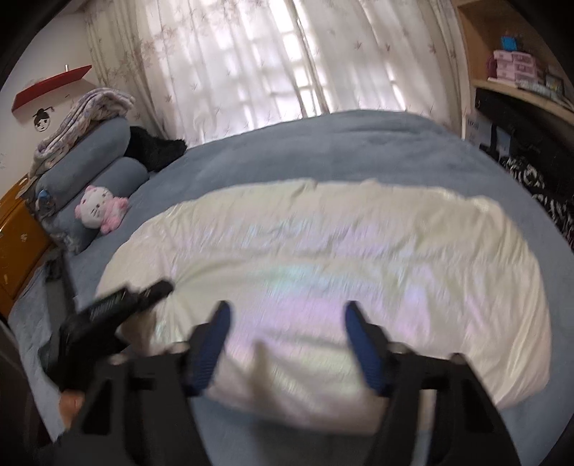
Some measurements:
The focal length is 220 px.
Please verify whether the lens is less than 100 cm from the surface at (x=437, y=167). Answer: Yes.
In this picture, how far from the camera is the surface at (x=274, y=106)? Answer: Roughly 109.4 cm.
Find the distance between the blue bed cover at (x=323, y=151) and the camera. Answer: I'd estimate 60.7 cm.
